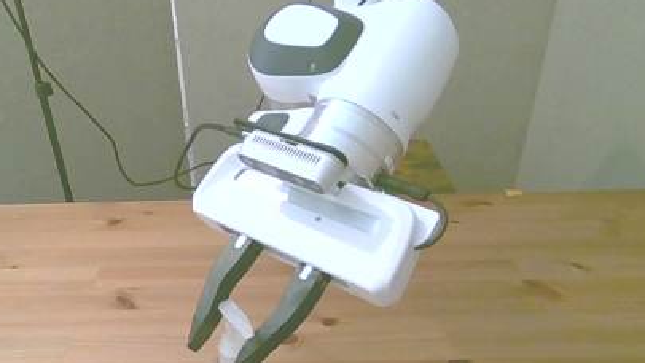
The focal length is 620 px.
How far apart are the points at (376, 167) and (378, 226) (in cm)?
5.3
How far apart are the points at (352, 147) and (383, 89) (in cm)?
5.6
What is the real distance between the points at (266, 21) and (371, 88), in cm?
11.9
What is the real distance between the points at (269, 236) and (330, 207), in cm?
5.3
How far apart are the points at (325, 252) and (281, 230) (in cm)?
4.5
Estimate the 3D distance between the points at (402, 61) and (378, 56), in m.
0.019
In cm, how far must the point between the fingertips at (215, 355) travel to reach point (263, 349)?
4.0
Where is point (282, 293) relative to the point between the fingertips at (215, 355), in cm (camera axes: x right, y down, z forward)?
5.2, -5.0, -1.2
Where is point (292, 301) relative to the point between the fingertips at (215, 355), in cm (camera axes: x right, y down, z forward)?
5.9, -4.4, -1.8
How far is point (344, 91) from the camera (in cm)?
50.2
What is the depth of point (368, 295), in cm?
46.6
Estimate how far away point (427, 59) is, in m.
0.502
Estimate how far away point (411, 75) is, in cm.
49.7
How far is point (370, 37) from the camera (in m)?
0.515
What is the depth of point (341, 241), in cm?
46.9
